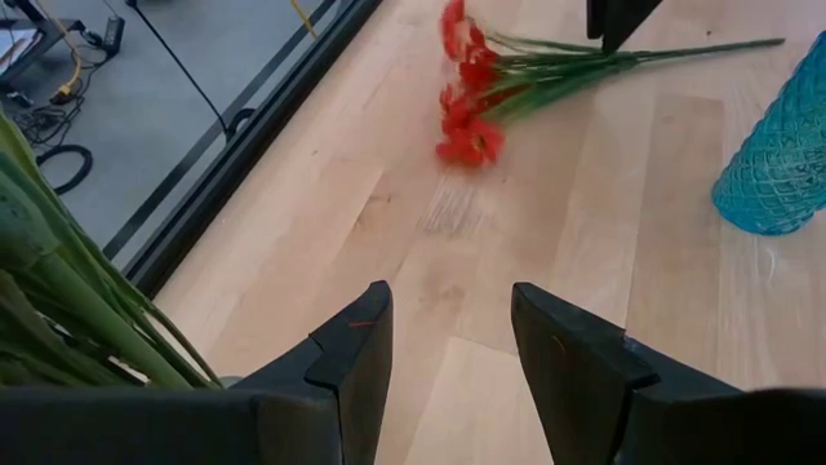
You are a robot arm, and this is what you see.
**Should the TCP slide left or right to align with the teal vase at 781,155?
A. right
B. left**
A

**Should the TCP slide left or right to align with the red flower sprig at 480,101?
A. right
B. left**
A

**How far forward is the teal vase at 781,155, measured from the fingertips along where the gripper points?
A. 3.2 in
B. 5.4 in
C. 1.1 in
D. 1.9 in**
B

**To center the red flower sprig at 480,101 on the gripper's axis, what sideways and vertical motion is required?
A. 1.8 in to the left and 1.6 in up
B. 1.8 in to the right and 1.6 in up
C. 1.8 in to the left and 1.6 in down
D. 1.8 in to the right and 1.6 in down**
B

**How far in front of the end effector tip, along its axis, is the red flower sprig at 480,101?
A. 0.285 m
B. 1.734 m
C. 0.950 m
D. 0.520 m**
A

